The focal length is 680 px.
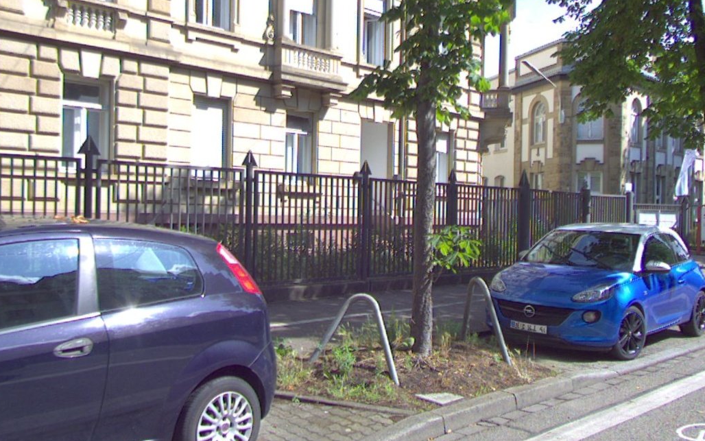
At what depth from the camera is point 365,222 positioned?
11950 mm

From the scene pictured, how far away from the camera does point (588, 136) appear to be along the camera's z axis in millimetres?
33493

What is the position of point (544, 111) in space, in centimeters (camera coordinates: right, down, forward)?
(966, -533, 3554)

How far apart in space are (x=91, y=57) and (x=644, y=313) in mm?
11527

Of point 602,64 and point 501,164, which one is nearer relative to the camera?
point 602,64

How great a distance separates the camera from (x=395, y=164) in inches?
847

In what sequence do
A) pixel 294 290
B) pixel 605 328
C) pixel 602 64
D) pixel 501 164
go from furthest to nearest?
pixel 501 164 → pixel 602 64 → pixel 294 290 → pixel 605 328

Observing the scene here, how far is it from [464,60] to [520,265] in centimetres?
361

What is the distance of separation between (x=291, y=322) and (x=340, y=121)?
1178 cm

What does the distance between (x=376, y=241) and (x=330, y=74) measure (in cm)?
789

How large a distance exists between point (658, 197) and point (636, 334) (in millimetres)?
30197

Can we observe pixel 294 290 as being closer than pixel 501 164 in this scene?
Yes

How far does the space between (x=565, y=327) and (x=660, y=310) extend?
4.90 feet

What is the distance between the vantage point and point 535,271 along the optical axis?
8471 millimetres

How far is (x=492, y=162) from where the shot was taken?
40098mm

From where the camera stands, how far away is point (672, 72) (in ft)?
50.6

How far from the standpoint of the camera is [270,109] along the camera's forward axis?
17.8m

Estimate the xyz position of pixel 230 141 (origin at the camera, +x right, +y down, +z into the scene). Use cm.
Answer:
(-310, -192, 1699)

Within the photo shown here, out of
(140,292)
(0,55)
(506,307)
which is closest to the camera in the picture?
(140,292)

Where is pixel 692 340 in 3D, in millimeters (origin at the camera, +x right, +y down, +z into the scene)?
(4339, 1480, 9223)

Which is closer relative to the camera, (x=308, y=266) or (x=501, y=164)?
(x=308, y=266)

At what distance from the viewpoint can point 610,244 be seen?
10337 millimetres

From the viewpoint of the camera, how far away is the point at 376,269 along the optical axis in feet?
40.2
